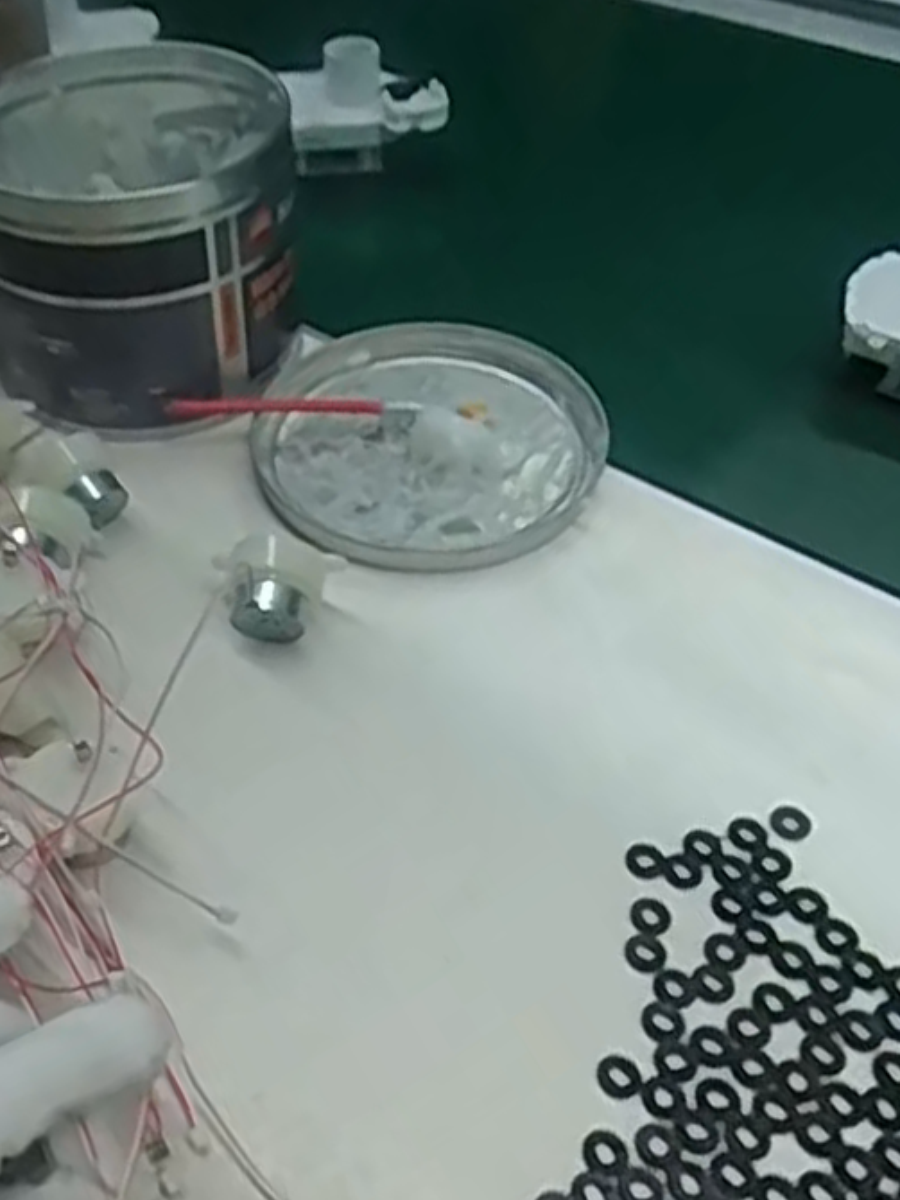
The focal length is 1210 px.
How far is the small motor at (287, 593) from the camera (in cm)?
39.6
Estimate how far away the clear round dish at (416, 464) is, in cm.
46.2
